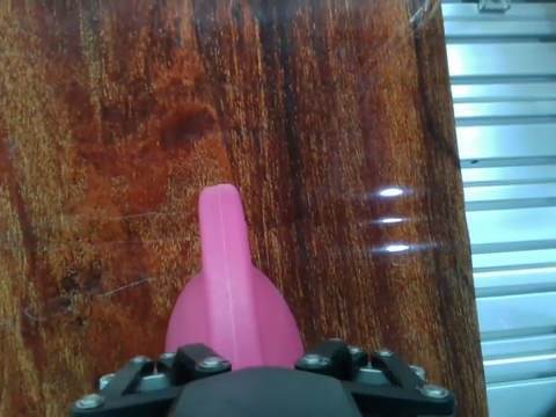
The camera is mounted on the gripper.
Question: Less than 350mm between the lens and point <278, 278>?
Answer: no

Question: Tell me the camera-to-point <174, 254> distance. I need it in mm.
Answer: 448mm

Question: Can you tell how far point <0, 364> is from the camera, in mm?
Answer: 425mm

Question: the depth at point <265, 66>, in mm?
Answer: 469mm

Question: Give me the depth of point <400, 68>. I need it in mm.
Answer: 485mm

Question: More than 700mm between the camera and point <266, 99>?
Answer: no

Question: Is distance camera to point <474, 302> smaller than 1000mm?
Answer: yes

